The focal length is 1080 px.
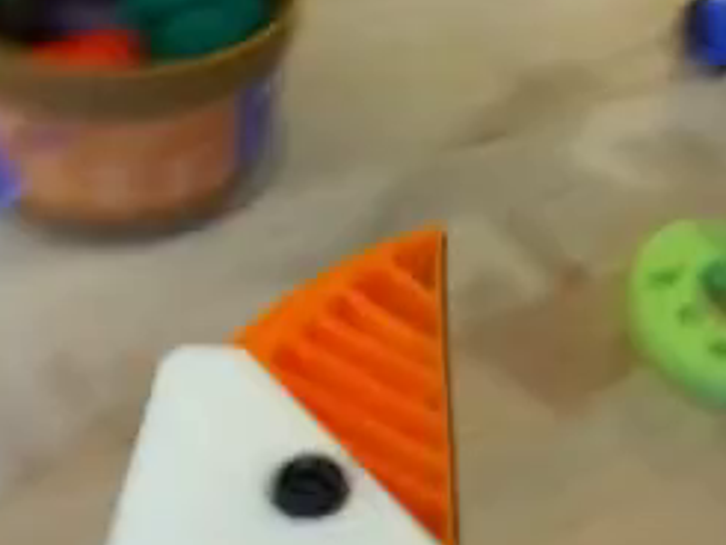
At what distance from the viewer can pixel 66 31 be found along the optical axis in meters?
0.43

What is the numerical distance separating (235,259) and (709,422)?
0.20 metres

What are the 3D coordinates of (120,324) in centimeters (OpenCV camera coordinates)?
(-8.8, 1.9, 40.5)

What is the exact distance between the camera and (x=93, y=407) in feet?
1.25

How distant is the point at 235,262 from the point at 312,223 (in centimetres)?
3.9

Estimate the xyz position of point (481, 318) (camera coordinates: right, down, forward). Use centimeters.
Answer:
(4.8, 1.8, 43.4)

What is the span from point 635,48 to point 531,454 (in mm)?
270

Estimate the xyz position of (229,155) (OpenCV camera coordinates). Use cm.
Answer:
(-4.9, -4.4, 40.9)

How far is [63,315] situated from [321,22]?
8.41 inches

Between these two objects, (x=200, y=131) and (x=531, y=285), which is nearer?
(x=200, y=131)

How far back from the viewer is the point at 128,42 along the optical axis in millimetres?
402

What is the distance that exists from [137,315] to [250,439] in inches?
11.39

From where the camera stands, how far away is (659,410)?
0.42m

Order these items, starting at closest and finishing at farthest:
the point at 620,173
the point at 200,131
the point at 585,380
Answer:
the point at 200,131, the point at 585,380, the point at 620,173

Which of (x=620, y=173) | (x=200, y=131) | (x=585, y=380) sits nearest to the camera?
(x=200, y=131)

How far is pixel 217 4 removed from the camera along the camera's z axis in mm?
394

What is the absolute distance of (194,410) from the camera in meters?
0.13

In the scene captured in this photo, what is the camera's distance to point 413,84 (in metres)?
0.52

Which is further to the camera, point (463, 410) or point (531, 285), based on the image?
point (531, 285)

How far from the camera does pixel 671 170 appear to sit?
511mm

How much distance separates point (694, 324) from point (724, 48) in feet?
0.64

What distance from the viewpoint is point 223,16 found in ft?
1.29
